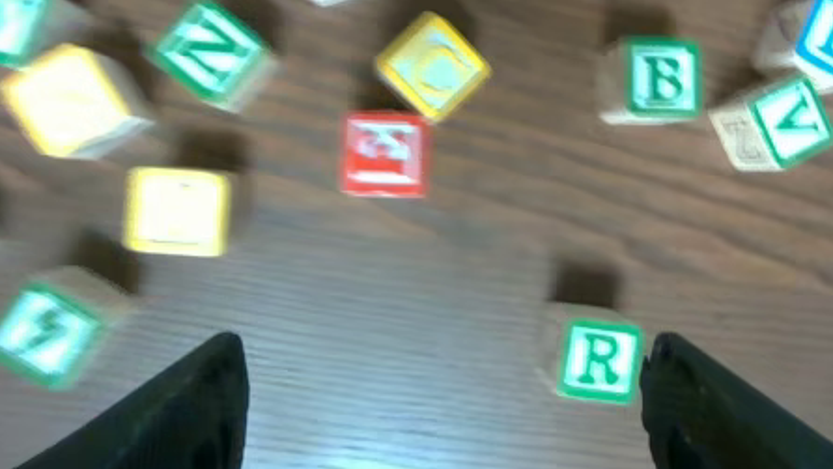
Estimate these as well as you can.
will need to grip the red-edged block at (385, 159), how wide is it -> 3.0 centimetres.
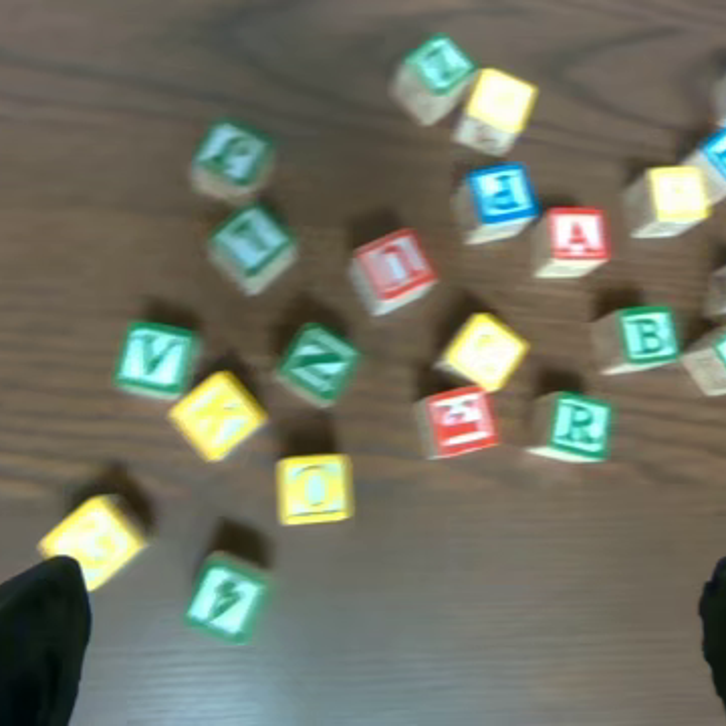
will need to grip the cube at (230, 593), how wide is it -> 3.0 centimetres.
